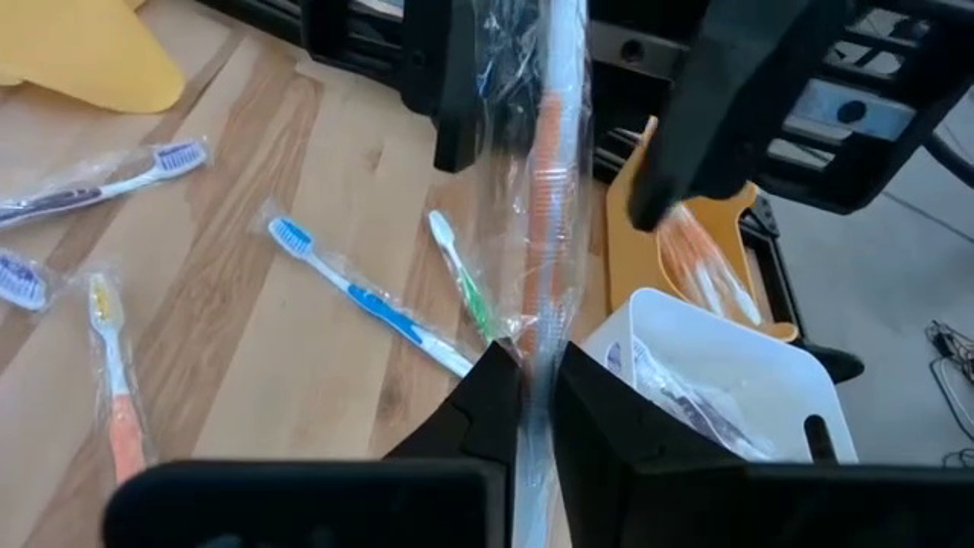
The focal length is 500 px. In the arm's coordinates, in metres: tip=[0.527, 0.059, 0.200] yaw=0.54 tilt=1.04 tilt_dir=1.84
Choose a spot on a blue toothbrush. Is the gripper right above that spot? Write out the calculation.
Blue toothbrush: at (289, 233)
Spot straight below the gripper: (341, 517)
Error right in the image ≈ -0.065 m
Error up in the image ≈ 0.160 m
Image right, in the arm's axes = (cos(yaw), sin(yaw)) = (cos(0.54), sin(0.54)) = (0.858, 0.514)
Image up, in the arm's axes = (-sin(yaw), cos(yaw)) = (-0.514, 0.858)
Move = error right × image right + error up × image up = -0.065 × (0.858, 0.514) + 0.160 × (-0.514, 0.858) = (-0.138, 0.104) m
Target = tip + move = (0.527, 0.059) + (-0.138, 0.104) = (0.389, 0.163) m
Distance to move = √((-0.138)² + 0.104²) = 0.173 m
Lined up (within 0.02 m)? 0.173 ≥ 0.02, so no
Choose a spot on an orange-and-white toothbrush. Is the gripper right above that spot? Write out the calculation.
Orange-and-white toothbrush: at (107, 314)
Spot straight below the gripper: (341, 517)
Error right in the image ≈ -0.140 m
Error up in the image ≈ 0.087 m
Image right, in the arm's axes = (cos(yaw), sin(yaw)) = (cos(0.54), sin(0.54)) = (0.858, 0.514)
Image up, in the arm's axes = (-sin(yaw), cos(yaw)) = (-0.514, 0.858)
Move = error right × image right + error up × image up = -0.140 × (0.858, 0.514) + 0.087 × (-0.514, 0.858) = (-0.165, 0.003) m
Target = tip + move = (0.527, 0.059) + (-0.165, 0.003) = (0.362, 0.062) m
Distance to move = √((-0.165)² + 0.003²) = 0.165 m
Lined up (within 0.02 m)? 0.165 ≥ 0.02, so no
